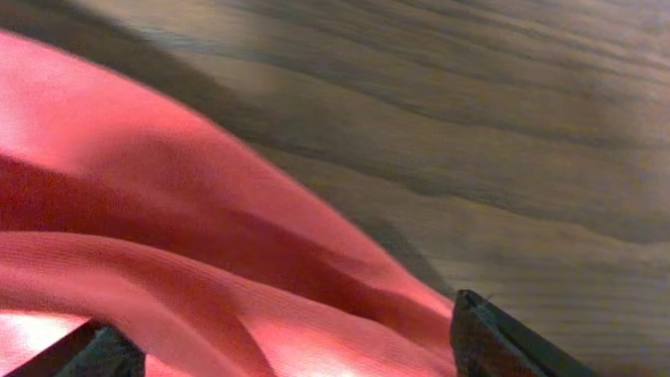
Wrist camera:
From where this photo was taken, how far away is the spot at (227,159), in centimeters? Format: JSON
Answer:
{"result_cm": 12.2}
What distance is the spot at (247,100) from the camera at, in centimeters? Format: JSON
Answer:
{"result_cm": 13.0}
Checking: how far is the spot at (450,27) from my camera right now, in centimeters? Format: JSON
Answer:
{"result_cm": 15.3}
